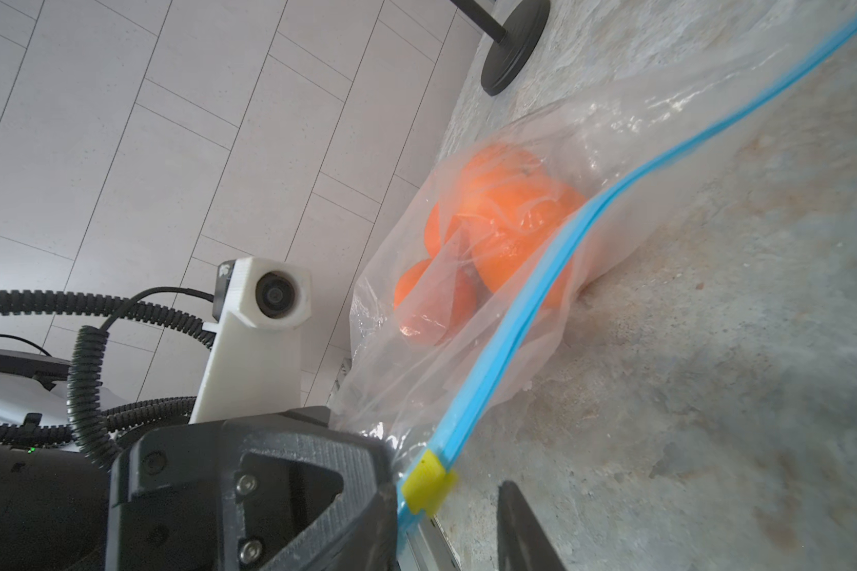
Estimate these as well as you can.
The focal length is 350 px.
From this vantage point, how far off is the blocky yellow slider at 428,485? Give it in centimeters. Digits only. 9.0
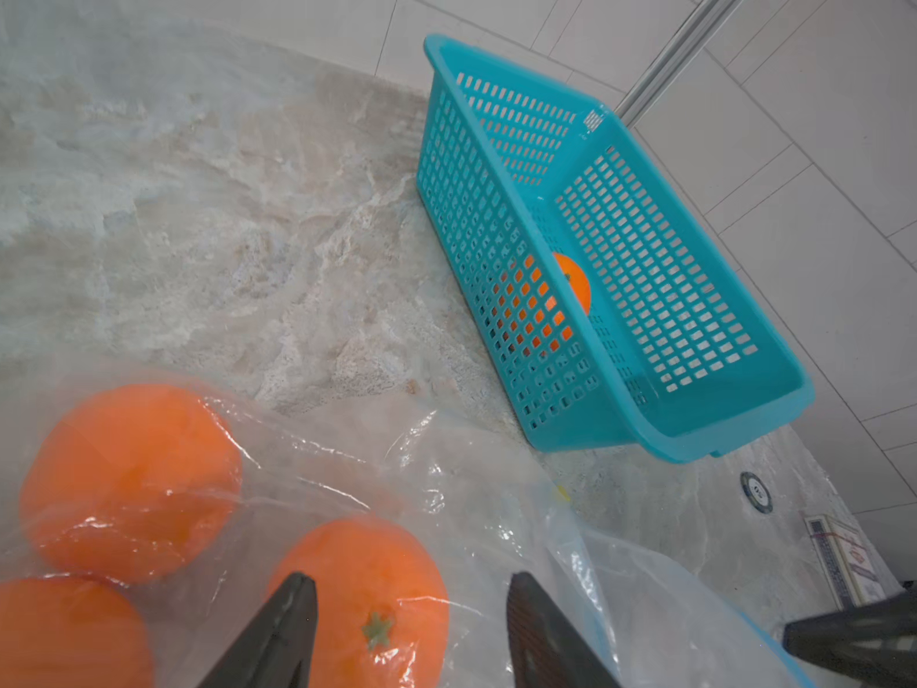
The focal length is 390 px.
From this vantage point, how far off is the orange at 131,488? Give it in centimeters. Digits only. 15.0
